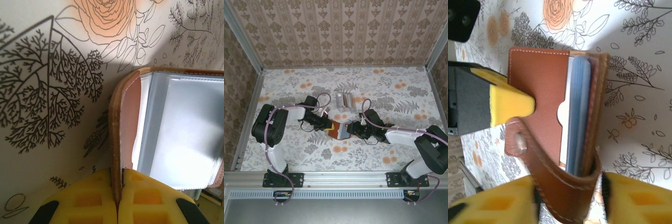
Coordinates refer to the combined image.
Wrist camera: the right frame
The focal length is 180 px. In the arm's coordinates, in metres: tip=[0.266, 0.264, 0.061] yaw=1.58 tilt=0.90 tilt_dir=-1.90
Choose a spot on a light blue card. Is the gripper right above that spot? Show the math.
Light blue card: pixel (581, 92)
Where the gripper would land: (625, 155)
Error right in the picture ~ -0.012 m
Error up in the picture ~ 0.043 m
Picture right, in the arm's axes = (cos(yaw), sin(yaw)) = (cos(1.58), sin(1.58)) = (-0.009, 1.000)
Picture up, in the arm's axes = (-sin(yaw), cos(yaw)) = (-1.000, -0.009)
Move = error right * picture right + error up * picture up = -0.012 * (-0.009, 1.000) + 0.043 * (-1.000, -0.009) = (-0.043, -0.012) m
Target = tip + move = (0.266, 0.264) + (-0.043, -0.012) = (0.223, 0.252) m
Length of the move = sqrt((-0.043)**2 + (-0.012)**2) = 0.045 m
Lined up (within 0.02 m)? 0.045 >= 0.02, so no
